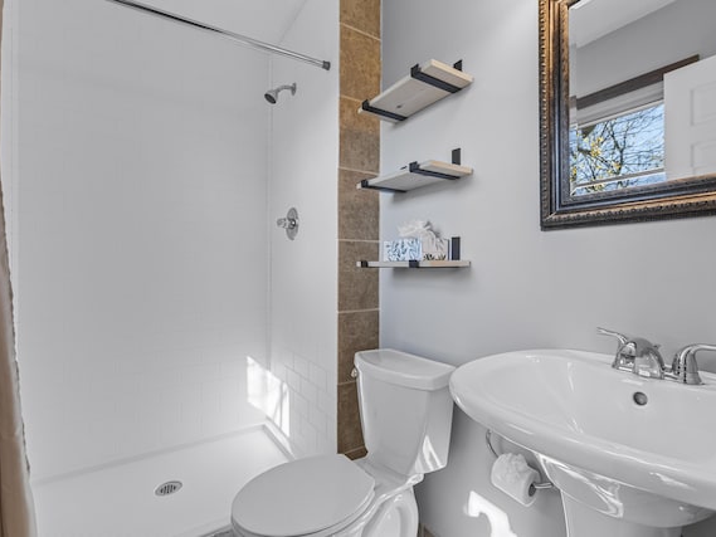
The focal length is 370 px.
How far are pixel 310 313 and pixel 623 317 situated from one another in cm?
134

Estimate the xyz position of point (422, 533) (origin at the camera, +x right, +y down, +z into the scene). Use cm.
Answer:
(25, 103, 142)

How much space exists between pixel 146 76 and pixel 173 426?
6.49 ft

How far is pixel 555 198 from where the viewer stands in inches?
39.1

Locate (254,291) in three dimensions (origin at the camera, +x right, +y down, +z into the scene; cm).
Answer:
(-66, 15, 241)

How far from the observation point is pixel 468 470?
48.8 inches

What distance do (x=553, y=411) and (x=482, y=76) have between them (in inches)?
41.5

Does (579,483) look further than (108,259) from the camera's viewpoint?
No

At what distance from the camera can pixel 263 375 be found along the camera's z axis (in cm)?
241

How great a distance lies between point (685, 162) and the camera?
30.2 inches

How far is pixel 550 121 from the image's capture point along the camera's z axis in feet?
3.29

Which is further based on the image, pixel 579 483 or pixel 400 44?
pixel 400 44

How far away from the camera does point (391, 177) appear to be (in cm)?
135

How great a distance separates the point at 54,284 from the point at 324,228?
4.51 ft

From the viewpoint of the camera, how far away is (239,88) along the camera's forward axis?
92.5 inches

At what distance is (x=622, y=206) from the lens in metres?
0.86

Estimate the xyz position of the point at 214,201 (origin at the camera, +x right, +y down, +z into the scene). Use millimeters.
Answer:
(-866, -405, 2275)

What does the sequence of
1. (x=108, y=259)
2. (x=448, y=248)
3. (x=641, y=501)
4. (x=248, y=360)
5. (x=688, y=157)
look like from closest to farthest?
(x=641, y=501), (x=688, y=157), (x=448, y=248), (x=108, y=259), (x=248, y=360)

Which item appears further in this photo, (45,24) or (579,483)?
(45,24)

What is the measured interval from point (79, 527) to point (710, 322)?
2.28m

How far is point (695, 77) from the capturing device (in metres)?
0.76

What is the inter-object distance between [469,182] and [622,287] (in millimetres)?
583

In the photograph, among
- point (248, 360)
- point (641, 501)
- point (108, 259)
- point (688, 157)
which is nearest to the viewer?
point (641, 501)
